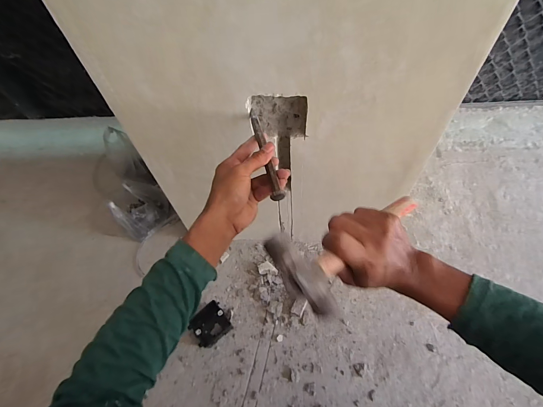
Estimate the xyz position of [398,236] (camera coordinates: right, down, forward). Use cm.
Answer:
(14.4, 3.8, 32.4)

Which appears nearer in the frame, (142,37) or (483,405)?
(142,37)

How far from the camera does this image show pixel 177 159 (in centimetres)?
55.8

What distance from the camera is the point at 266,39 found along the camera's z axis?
35.9cm

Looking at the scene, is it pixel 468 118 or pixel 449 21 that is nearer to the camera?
pixel 449 21

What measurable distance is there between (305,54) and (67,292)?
83.3 cm

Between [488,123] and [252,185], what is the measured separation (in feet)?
3.55

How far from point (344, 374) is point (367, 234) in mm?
479

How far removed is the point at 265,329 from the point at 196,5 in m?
0.65

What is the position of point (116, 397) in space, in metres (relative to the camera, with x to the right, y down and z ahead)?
(-0.163, 0.204, 0.301)

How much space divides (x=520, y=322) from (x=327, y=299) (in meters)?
0.20

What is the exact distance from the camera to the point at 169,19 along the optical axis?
34.5cm

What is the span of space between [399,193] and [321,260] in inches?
15.51

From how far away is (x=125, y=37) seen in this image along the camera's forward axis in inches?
14.55

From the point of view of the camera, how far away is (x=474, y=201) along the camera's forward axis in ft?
2.82

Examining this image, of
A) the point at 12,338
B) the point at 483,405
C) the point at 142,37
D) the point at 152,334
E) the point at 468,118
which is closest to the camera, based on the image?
the point at 152,334

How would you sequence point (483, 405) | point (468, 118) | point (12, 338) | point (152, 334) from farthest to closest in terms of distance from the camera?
point (468, 118), point (12, 338), point (483, 405), point (152, 334)

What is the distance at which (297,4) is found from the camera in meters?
0.33

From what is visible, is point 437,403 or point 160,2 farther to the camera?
point 437,403

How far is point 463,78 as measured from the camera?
0.39 metres

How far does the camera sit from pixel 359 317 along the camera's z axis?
2.294ft

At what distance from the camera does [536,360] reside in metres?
0.28

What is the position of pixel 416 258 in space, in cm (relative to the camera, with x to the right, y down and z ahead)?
(17.4, 6.6, 34.2)
